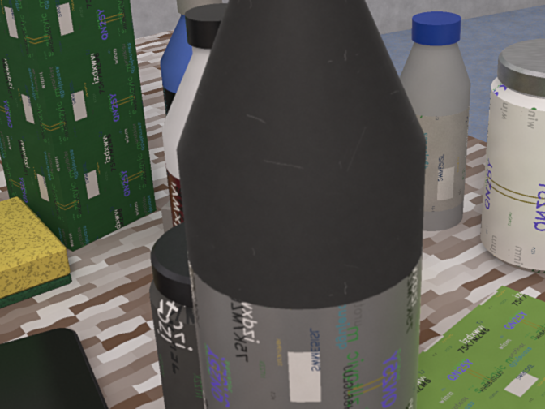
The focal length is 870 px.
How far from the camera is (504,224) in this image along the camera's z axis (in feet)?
1.726

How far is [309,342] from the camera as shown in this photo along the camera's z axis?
256 mm

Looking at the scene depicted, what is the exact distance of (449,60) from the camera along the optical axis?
1.763ft

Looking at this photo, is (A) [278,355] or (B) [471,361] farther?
(B) [471,361]

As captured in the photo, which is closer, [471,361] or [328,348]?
[328,348]

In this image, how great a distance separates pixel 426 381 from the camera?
0.432m

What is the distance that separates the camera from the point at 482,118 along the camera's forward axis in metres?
2.898

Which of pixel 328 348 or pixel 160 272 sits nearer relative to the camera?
pixel 328 348

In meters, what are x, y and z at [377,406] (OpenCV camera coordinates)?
(0.033, 0.064, 0.275)

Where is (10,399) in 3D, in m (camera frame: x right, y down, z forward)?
(-0.132, 0.098, 0.440)

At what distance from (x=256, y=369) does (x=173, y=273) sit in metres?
0.098

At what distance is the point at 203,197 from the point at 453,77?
32.9 centimetres

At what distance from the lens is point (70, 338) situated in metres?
0.483

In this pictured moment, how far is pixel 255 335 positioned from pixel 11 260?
0.305 m

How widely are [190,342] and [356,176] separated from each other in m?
0.152

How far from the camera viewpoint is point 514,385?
1.397 feet

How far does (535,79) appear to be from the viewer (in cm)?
47.8
